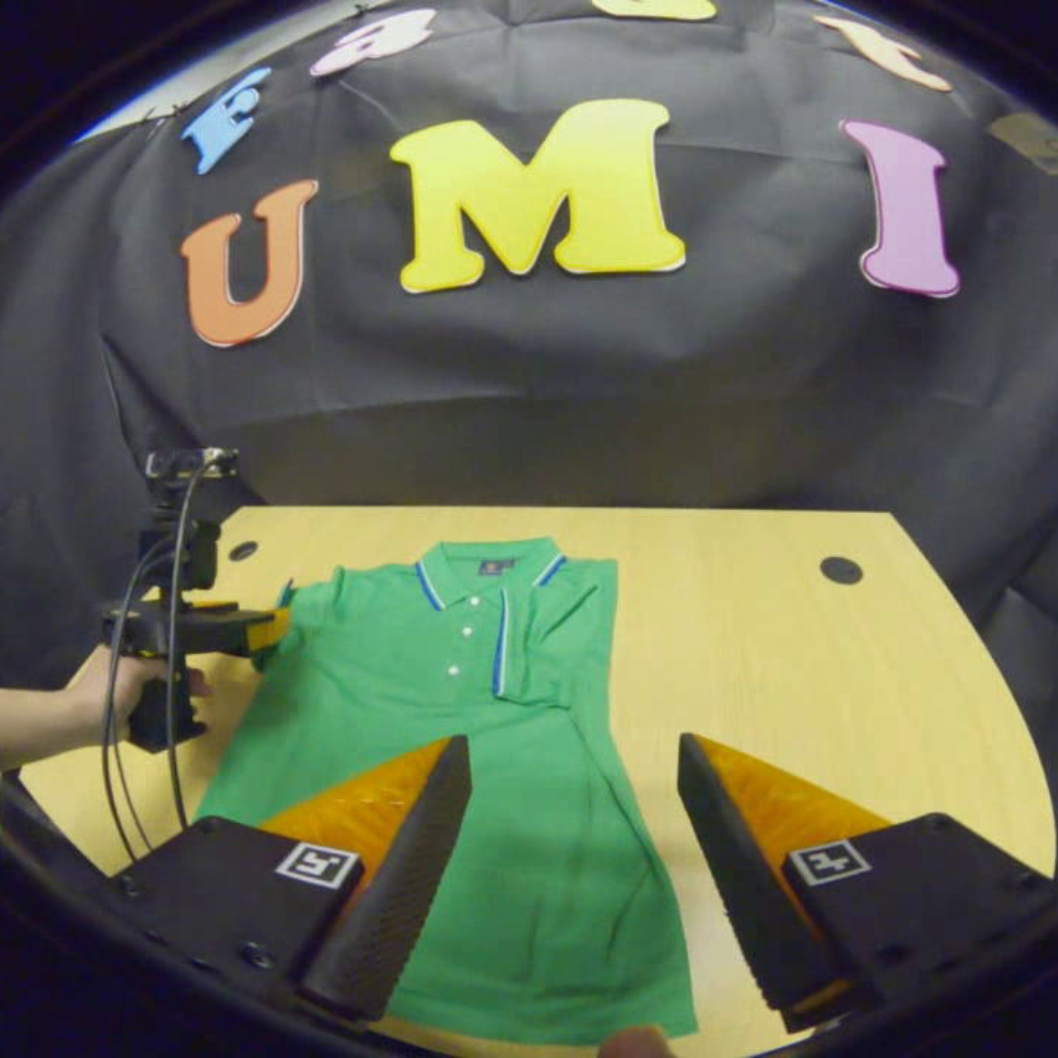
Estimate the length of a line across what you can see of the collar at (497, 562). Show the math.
Actual span ≈ 16.8 cm
Edge pixels: (421, 580), (558, 549)
Span in pixels = √((558 − 421)² + (580 − 549)²) = 140 px
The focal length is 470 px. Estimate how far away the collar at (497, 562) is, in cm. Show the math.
Depth = focal length × actual span / span in pixels = 470 × 16.8 / 140 = 56.4 cm
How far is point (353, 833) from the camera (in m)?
0.08
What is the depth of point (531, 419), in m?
0.59
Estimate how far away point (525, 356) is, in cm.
53.1
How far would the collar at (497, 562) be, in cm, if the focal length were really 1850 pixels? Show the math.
Depth = focal length × actual span / span in pixels = 1850 × 16.8 / 140 = 222.0 cm
